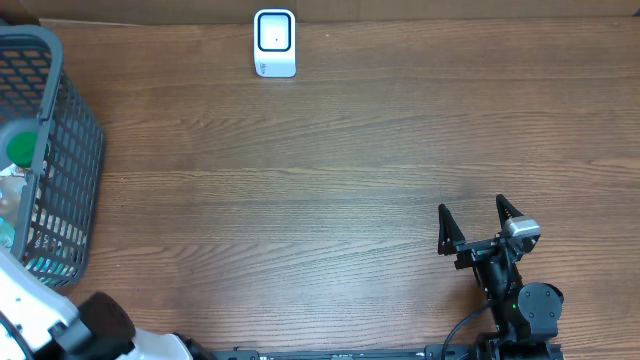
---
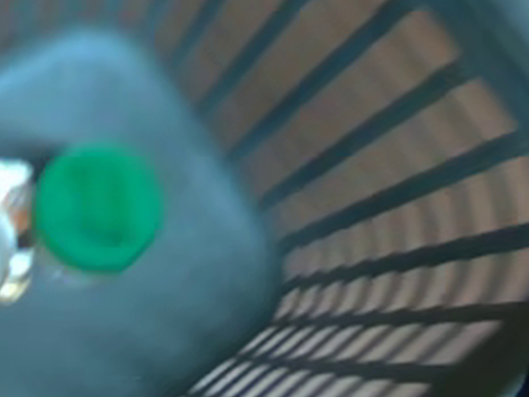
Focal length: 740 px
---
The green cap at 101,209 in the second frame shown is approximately 7 centimeters in width.
